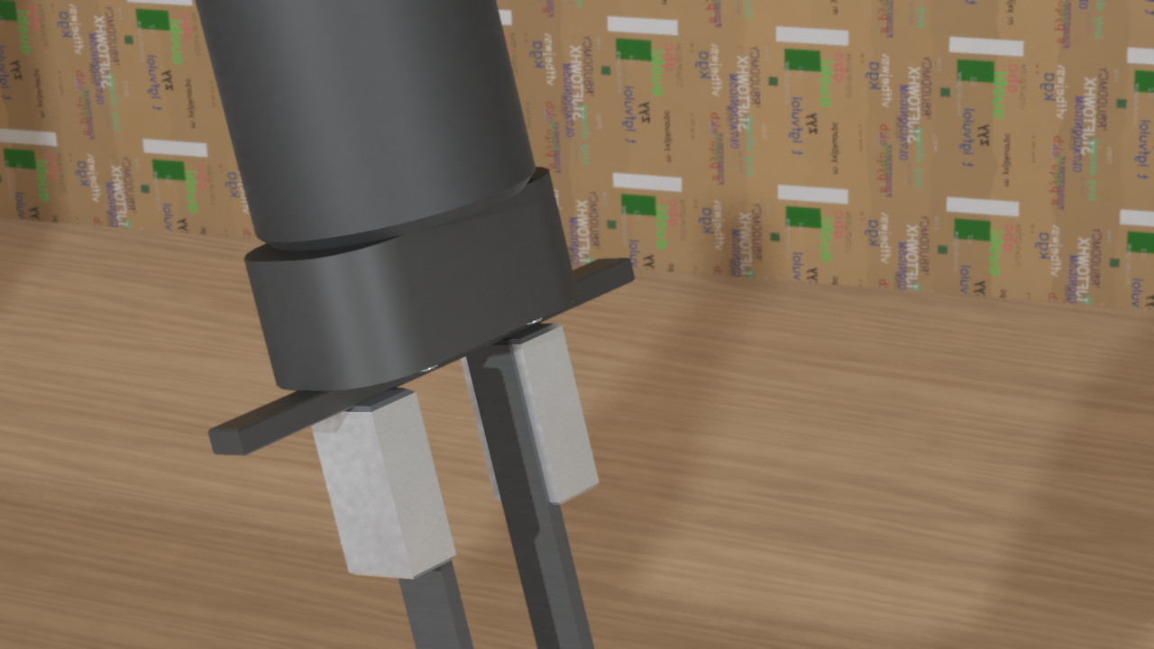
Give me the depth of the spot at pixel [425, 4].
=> 27 inches.
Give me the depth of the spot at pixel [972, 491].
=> 108 inches.
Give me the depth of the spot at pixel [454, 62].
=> 27 inches.
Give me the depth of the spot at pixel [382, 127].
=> 27 inches.
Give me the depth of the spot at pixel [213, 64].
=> 28 inches.
